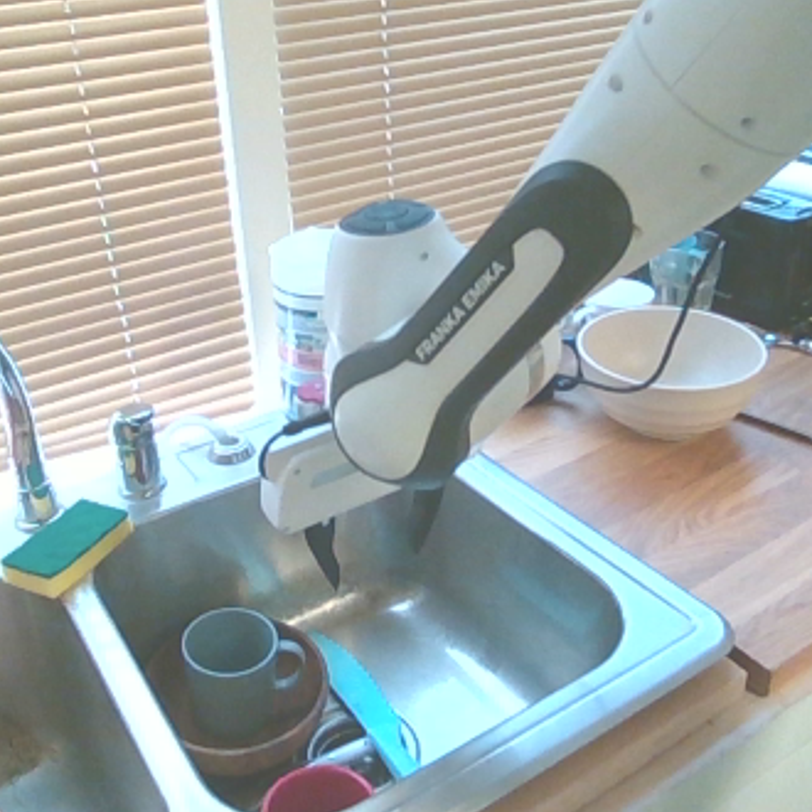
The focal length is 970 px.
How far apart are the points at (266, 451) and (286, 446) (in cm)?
1.6
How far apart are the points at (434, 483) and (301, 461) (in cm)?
15.8
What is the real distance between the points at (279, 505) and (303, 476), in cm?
3.0
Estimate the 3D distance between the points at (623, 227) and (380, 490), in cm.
38.5
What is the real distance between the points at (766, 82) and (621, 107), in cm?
6.9
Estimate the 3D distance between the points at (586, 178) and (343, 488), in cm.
37.8
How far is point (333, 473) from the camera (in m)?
0.762
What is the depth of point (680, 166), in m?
0.474
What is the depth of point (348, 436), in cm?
60.6
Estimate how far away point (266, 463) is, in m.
0.737
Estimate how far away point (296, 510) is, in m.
0.756
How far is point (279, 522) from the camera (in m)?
0.754
